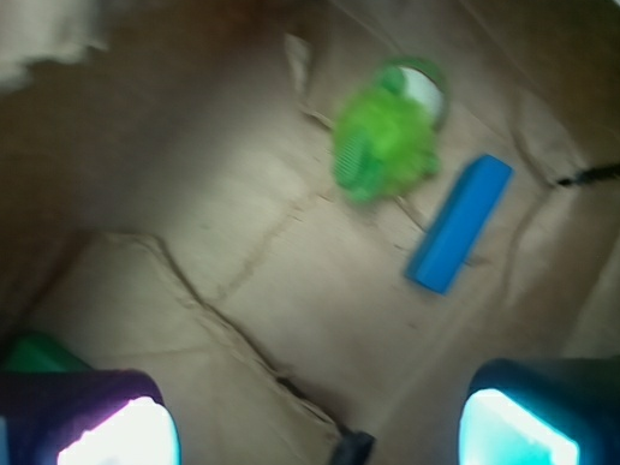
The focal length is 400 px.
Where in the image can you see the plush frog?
[388, 145]

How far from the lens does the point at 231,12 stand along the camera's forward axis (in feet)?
0.659

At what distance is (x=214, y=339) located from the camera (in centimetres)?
20.0

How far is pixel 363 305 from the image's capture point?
0.200 m

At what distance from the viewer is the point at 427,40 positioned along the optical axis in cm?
20.3

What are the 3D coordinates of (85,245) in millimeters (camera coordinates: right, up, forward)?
(-120, -7, 208)

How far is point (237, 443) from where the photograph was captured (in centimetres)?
19.1

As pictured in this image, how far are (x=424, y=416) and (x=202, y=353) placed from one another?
0.116m

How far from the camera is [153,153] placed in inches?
8.28

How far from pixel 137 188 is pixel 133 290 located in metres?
0.054

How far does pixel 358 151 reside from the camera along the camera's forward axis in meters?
0.170

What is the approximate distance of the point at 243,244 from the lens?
0.206 meters

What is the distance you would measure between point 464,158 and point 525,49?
5.6cm

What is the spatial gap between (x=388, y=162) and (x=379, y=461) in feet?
0.473

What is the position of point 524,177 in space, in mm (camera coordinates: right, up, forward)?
(111, 29, 204)
